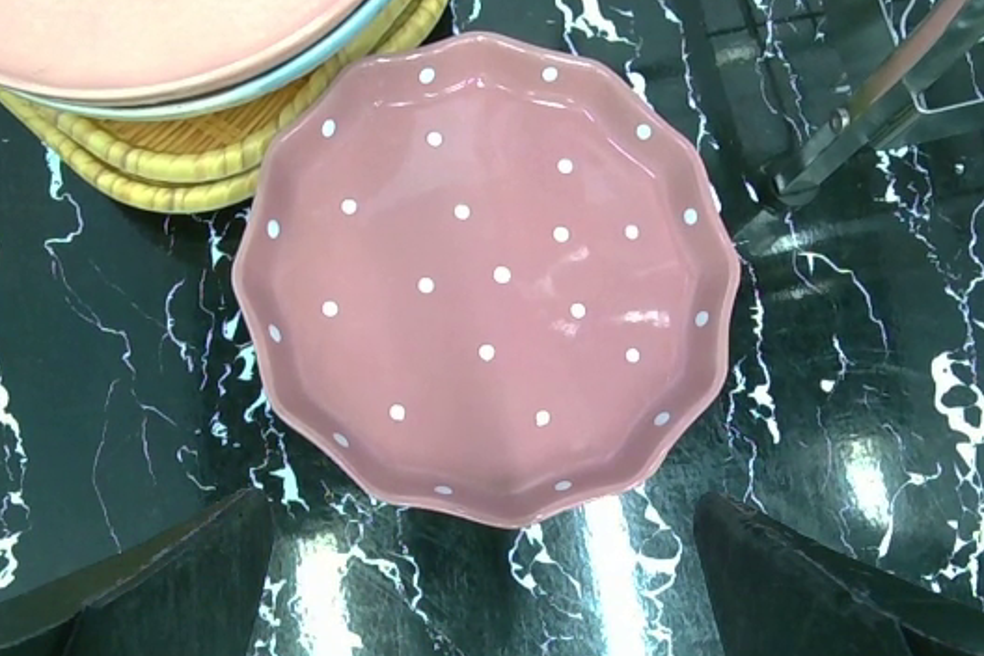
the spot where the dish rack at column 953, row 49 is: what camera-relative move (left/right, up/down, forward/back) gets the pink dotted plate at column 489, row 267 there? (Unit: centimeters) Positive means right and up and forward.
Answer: [14.4, 5.3, -7.4]
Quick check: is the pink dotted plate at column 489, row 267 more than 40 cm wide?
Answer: no
